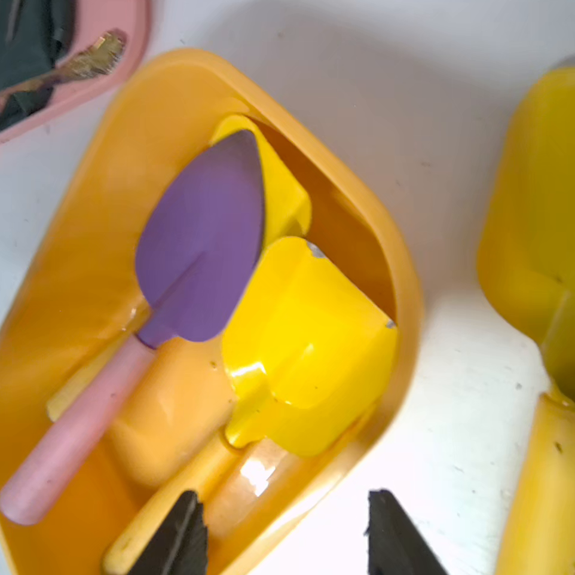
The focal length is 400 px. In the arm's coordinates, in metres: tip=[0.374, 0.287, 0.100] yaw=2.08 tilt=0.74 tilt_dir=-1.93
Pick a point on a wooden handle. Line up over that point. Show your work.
Wooden handle: pixel (540, 572)
Spot straight below the gripper: (387, 424)
Error right in the picture: about 0.053 m
Error up in the picture: about -0.028 m
Picture right, in the arm's axes = (cos(yaw), sin(yaw)) = (cos(2.08), sin(2.08)) = (-0.487, 0.873)
Picture up, in the arm's axes = (-sin(yaw), cos(yaw)) = (-0.873, -0.487)
Move = error right * picture right + error up * picture up = 0.053 * (-0.487, 0.873) + (-0.028) * (-0.873, -0.487) = (-0.001, 0.060) m
Target = tip + move = (0.374, 0.287) + (-0.001, 0.060) = (0.373, 0.347) m
Length of the move = sqrt((-0.001)^2 + 0.060^2) = 0.060 m
Lined up already (within 0.02 m)? 0.060 >= 0.02, so no
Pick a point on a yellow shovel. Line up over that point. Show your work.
Yellow shovel: pixel (309, 338)
Spot straight below the gripper: (387, 424)
Error right in the picture: about -0.017 m
Error up in the picture: about 0.035 m
Picture right, in the arm's axes = (cos(yaw), sin(yaw)) = (cos(2.08), sin(2.08)) = (-0.487, 0.873)
Picture up, in the arm's axes = (-sin(yaw), cos(yaw)) = (-0.873, -0.487)
Move = error right * picture right + error up * picture up = -0.017 * (-0.487, 0.873) + 0.035 * (-0.873, -0.487) = (-0.022, -0.032) m
Target = tip + move = (0.374, 0.287) + (-0.022, -0.032) = (0.352, 0.255) m
Length of the move = sqrt((-0.022)^2 + (-0.032)^2) = 0.039 m
Lined up already (within 0.02 m)? 0.039 >= 0.02, so no
